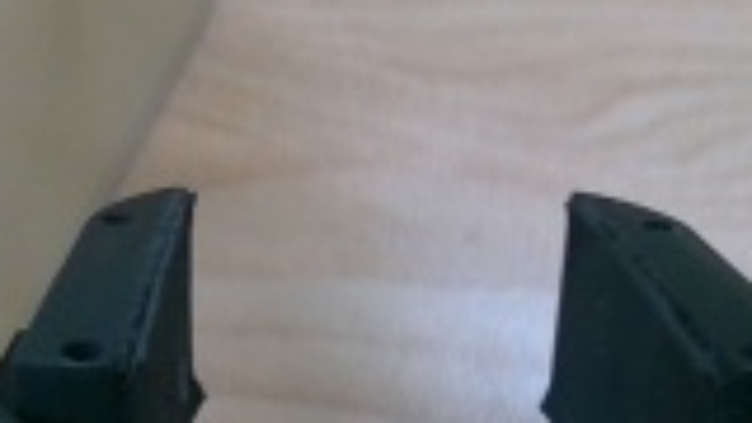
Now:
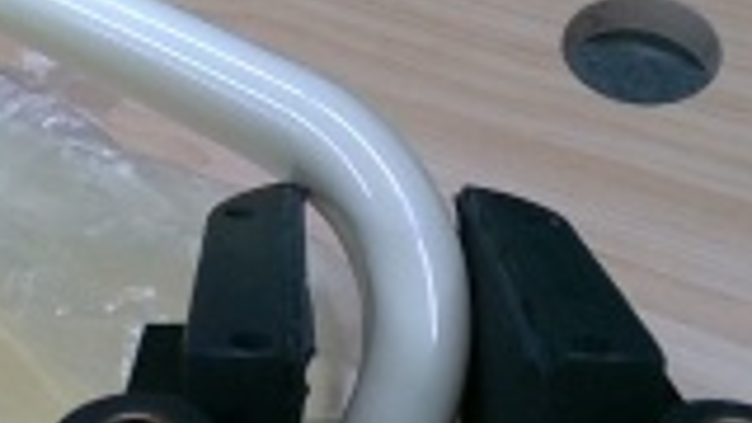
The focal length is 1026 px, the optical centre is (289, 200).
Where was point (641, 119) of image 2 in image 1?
out of view
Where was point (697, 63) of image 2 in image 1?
out of view
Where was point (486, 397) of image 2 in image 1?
on the gripper
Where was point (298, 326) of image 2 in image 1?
on the gripper
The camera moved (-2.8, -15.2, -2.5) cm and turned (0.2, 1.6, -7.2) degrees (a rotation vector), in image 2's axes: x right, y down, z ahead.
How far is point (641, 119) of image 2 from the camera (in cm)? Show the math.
Match in image 1: out of view, so can't triangulate
Estimated depth ~ 31.7 cm
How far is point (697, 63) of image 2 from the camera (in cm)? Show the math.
Match in image 1: out of view, so can't triangulate
Estimated depth ~ 33.2 cm
